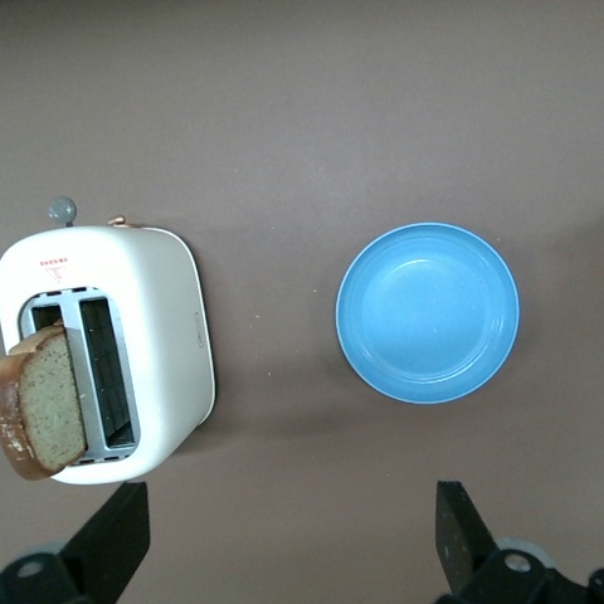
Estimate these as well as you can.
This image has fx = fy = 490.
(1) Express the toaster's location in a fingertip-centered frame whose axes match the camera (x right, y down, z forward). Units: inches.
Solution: -6.2, -3.2, 9.3
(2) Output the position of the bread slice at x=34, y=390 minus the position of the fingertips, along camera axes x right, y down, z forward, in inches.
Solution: -8.0, 0.0, 7.6
